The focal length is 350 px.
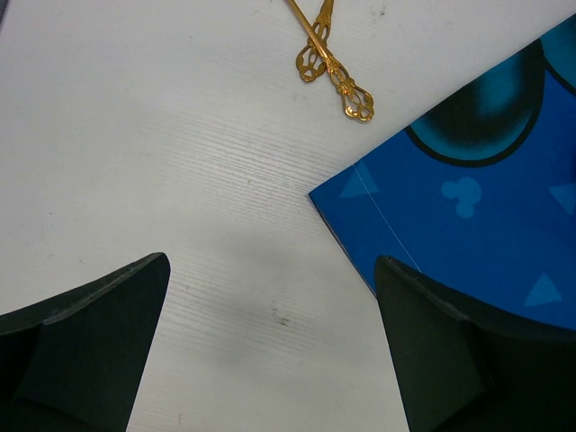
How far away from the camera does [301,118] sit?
0.958ft

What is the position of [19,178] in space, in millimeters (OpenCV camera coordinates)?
(-211, -35, 277)

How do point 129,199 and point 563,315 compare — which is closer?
point 129,199

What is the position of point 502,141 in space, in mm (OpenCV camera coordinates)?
(189, -70, 302)

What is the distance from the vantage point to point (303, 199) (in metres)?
0.292

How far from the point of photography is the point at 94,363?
0.093 m

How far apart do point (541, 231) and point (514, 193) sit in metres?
0.041

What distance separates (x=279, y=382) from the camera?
29.4cm

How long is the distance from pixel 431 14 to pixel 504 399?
0.327 meters

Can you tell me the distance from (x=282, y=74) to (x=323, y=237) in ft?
0.458

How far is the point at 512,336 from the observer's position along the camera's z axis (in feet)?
0.208

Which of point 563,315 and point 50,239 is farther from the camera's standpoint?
point 563,315

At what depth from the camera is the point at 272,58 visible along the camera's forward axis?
0.290m

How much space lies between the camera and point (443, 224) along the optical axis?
11.75 inches

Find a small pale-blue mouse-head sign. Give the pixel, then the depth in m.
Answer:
[463,194], 0.300 m

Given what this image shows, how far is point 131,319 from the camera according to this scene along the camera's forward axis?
0.115 meters

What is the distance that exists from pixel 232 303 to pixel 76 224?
0.141 metres
